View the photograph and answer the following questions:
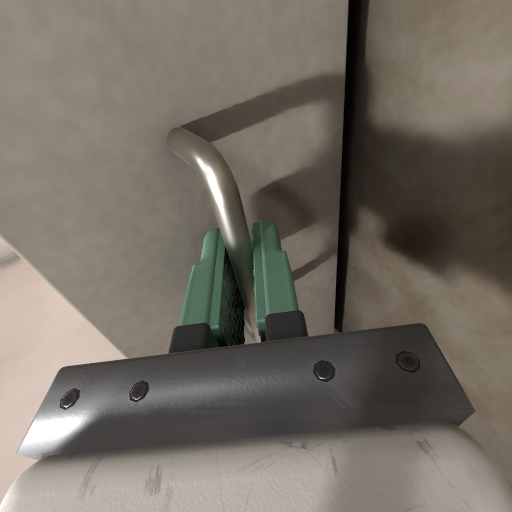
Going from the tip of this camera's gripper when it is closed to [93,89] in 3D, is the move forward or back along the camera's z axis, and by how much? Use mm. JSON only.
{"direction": "back", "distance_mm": 47}

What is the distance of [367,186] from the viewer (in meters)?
0.179

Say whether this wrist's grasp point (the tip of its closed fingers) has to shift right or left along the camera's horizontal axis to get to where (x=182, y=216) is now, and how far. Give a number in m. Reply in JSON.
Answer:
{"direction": "left", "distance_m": 0.030}

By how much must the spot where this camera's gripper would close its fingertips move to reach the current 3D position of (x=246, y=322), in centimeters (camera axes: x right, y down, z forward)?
(-0.2, 4.1, 3.3)

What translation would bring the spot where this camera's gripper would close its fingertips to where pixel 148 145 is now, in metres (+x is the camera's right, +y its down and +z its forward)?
(-0.037, -0.041, -0.030)

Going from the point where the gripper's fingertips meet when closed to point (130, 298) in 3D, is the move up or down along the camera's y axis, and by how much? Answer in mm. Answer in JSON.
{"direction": "down", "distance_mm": 21}

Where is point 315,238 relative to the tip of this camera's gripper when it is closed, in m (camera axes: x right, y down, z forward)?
(0.045, -0.011, 0.053)

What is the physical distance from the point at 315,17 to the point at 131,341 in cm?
17.4

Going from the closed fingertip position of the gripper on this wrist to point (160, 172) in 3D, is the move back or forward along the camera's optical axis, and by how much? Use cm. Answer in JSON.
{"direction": "back", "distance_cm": 2.3}

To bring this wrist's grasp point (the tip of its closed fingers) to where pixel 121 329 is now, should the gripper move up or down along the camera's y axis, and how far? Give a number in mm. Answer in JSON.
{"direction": "down", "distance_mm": 38}

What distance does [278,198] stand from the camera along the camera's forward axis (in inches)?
5.83

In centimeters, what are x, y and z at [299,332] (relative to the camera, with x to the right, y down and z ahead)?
(1.2, 2.1, 7.3)

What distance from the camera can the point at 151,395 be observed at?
6.2 centimetres

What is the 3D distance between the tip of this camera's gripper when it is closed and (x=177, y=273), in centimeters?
3.8

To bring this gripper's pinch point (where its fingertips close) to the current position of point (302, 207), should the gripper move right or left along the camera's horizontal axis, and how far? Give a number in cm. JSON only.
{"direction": "right", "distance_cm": 3.2}

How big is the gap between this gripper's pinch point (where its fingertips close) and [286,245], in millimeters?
48

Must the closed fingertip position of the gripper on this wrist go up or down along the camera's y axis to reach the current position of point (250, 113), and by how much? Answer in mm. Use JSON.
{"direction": "up", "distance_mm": 61}

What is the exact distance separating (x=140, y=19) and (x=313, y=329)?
242 mm

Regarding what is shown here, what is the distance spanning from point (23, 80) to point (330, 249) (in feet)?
0.592

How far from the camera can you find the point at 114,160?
9.8 cm
